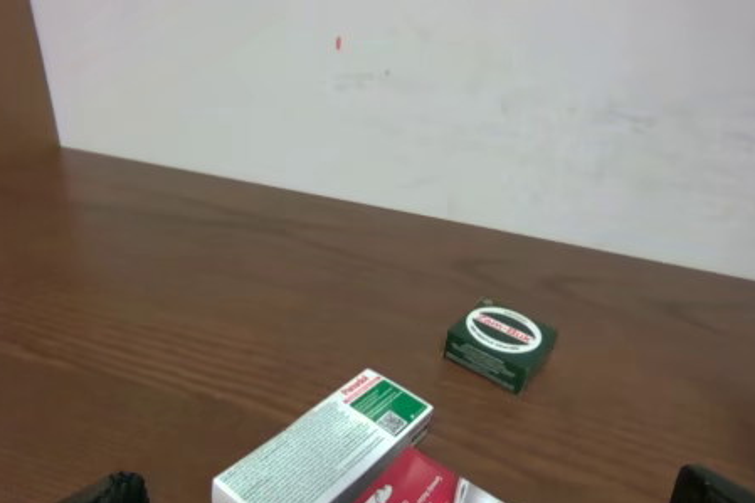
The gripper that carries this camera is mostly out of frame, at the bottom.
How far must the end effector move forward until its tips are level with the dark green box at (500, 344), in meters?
0.262 m
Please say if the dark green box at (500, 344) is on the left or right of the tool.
right
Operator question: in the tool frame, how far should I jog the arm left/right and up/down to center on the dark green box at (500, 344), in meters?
right: 0.072 m and down: 0.121 m
